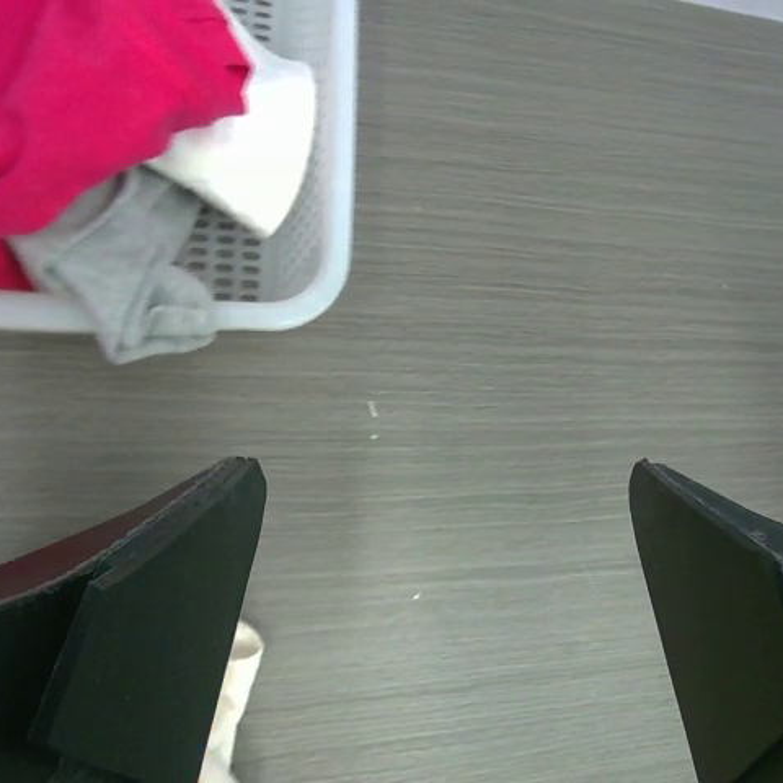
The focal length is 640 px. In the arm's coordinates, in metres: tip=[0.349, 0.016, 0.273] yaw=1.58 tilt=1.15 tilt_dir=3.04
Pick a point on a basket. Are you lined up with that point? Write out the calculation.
Basket: pixel (271, 284)
Going straight down, the gripper lands at: (350, 529)
Gap right in the picture ≈ -0.057 m
Gap up in the picture ≈ 0.150 m
Picture right, in the arm's axes = (cos(yaw), sin(yaw)) = (cos(1.58), sin(1.58)) = (-0.009, 1.000)
Picture up, in the arm's axes = (-sin(yaw), cos(yaw)) = (-1.000, -0.009)
Move = gap right × picture right + gap up × picture up = -0.057 × (-0.009, 1.000) + 0.150 × (-1.000, -0.009) = (-0.149, -0.058) m
Goal = tip + move = (0.349, 0.016) + (-0.149, -0.058) = (0.200, -0.042) m
Length of the move = √((-0.149)² + (-0.058)²) = 0.160 m
Lined up (within 0.02 m)? 0.160 ≥ 0.02, so no
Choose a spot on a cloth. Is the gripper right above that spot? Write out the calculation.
Cloth: pixel (242, 162)
Going straight down, the gripper lands at: (350, 529)
Gap right in the picture ≈ -0.072 m
Gap up in the picture ≈ 0.181 m
Picture right, in the arm's axes = (cos(yaw), sin(yaw)) = (cos(1.58), sin(1.58)) = (-0.009, 1.000)
Picture up, in the arm's axes = (-sin(yaw), cos(yaw)) = (-1.000, -0.009)
Move = gap right × picture right + gap up × picture up = -0.072 × (-0.009, 1.000) + 0.181 × (-1.000, -0.009) = (-0.180, -0.074) m
Goal = tip + move = (0.349, 0.016) + (-0.180, -0.074) = (0.169, -0.058) m
Length of the move = √((-0.180)² + (-0.074)²) = 0.195 m
Lined up (within 0.02 m)? 0.195 ≥ 0.02, so no
